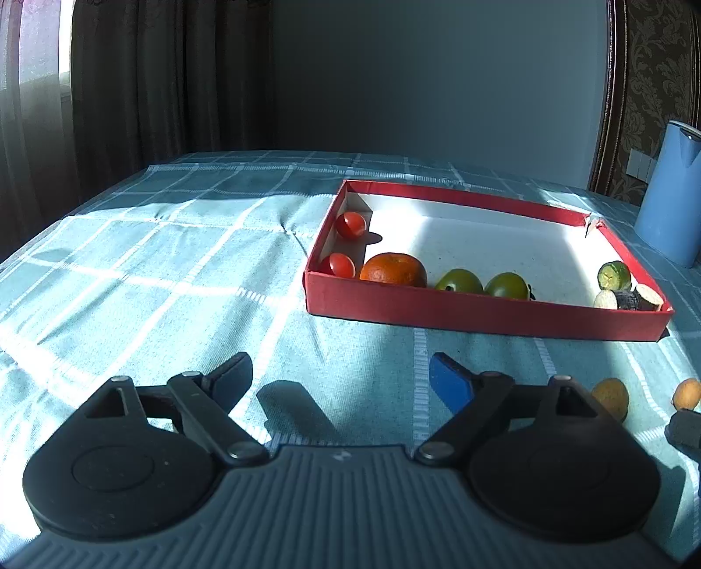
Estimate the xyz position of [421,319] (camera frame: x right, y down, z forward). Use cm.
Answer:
(5.1, 2.6, 20.5)

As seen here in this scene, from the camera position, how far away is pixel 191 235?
1.006 feet

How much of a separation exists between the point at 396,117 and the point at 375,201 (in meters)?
0.89

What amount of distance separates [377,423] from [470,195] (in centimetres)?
28.5

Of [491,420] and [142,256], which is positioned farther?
[142,256]

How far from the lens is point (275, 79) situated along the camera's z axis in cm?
114.5

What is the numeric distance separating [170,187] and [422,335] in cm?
43.2

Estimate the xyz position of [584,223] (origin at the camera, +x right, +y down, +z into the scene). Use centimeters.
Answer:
(30.6, -6.8, 32.5)

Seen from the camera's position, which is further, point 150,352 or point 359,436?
point 150,352

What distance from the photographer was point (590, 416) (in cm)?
6.6

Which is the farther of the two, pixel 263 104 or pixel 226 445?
pixel 263 104

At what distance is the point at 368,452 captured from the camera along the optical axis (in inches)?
2.41

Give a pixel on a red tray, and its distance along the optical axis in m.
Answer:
(482, 309), 0.192 m

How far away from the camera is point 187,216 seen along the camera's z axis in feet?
1.12

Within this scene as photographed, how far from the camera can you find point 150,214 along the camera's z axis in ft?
1.15

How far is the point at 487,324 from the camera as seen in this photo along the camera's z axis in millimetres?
200

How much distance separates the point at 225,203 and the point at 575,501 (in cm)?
40.9

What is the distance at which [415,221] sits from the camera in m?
0.34

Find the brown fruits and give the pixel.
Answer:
(611,396)
